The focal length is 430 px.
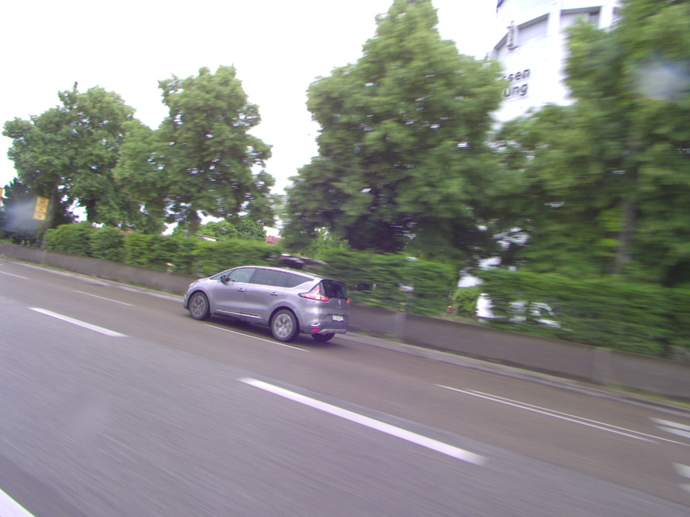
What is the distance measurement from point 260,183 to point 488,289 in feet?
46.2

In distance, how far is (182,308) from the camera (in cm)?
1371

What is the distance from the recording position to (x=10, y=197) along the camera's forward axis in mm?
26694

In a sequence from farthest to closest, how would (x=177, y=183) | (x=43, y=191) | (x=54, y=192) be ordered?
1. (x=43, y=191)
2. (x=54, y=192)
3. (x=177, y=183)

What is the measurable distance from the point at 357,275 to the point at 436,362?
13.1 feet

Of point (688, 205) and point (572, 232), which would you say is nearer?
point (688, 205)

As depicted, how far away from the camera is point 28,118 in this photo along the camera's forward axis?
2398cm

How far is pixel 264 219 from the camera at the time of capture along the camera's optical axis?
21.5 m

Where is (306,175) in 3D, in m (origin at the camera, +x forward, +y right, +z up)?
(15.53, -1.40, 2.91)

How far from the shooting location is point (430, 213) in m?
13.8

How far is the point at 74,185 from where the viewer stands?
938 inches

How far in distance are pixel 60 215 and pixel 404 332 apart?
88.6 feet

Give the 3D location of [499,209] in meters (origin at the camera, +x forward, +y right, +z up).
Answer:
(14.50, 5.18, 1.59)

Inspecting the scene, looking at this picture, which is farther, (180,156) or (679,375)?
(180,156)

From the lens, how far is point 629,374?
9.79 m

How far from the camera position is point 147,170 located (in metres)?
19.2

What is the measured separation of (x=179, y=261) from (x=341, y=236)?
745cm

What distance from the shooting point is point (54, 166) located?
2288cm

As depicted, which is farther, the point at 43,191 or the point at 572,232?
the point at 43,191

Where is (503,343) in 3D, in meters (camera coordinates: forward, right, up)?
(11.03, 4.08, -2.10)

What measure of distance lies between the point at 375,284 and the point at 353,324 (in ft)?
14.0

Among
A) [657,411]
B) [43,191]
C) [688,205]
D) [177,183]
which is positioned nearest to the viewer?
[657,411]

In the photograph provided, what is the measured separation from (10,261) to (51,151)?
6.29 meters
